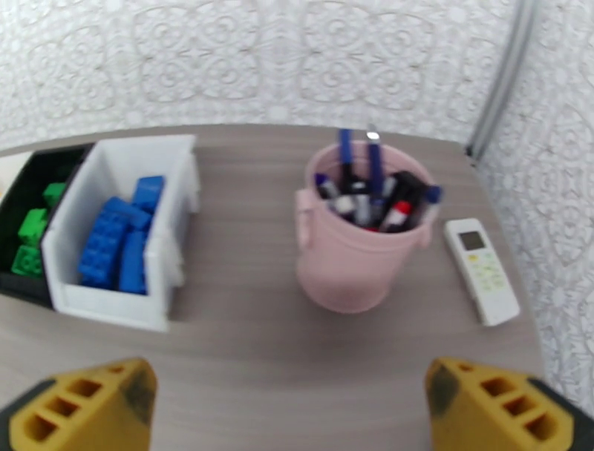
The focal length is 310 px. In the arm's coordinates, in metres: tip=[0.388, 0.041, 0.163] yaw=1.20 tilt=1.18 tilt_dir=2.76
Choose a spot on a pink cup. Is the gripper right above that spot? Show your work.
Pink cup: pixel (356, 259)
Spot straight below the gripper: (291, 418)
Offset right in the image ≈ 0.042 m
Offset up in the image ≈ 0.097 m
Image right, in the arm's axes = (cos(yaw), sin(yaw)) = (cos(1.20), sin(1.20)) = (0.362, 0.932)
Image up, in the arm's axes = (-sin(yaw), cos(yaw)) = (-0.932, 0.362)
Move = offset right × image right + offset up × image up = 0.042 × (0.362, 0.932) + 0.097 × (-0.932, 0.362) = (-0.075, 0.074) m
New position = tip + move = (0.388, 0.041) + (-0.075, 0.074) = (0.313, 0.115) m
Distance to move = √((-0.075)² + 0.074²) = 0.105 m
Lined up (within 0.02 m)? 0.105 ≥ 0.02, so no
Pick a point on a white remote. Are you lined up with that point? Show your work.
White remote: pixel (481, 271)
Spot straight below the gripper: (291, 418)
Offset right in the image ≈ 0.199 m
Offset up in the image ≈ 0.125 m
Image right, in the arm's axes = (cos(yaw), sin(yaw)) = (cos(1.20), sin(1.20)) = (0.362, 0.932)
Image up, in the arm's axes = (-sin(yaw), cos(yaw)) = (-0.932, 0.362)
Move = offset right × image right + offset up × image up = 0.199 × (0.362, 0.932) + 0.125 × (-0.932, 0.362) = (-0.044, 0.231) m
New position = tip + move = (0.388, 0.041) + (-0.044, 0.231) = (0.344, 0.272) m
Distance to move = √((-0.044)² + 0.231²) = 0.235 m
Lined up (within 0.02 m)? 0.235 ≥ 0.02, so no
